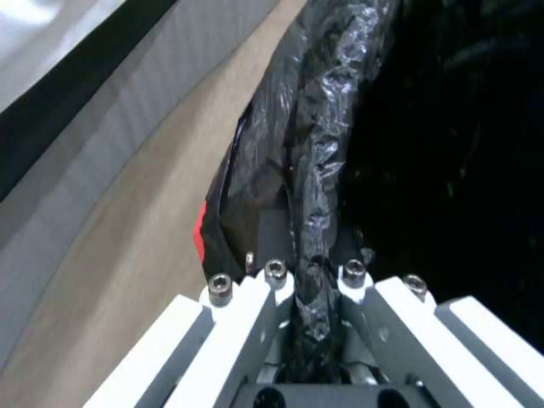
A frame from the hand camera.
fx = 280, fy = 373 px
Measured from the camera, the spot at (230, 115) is 68 centimetres away.
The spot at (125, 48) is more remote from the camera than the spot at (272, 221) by 33 centimetres.
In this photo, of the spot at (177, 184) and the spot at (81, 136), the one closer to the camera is the spot at (81, 136).
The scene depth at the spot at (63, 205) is 45 centimetres.
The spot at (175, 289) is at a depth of 49 centimetres.
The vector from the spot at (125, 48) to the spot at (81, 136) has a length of 13 centimetres.
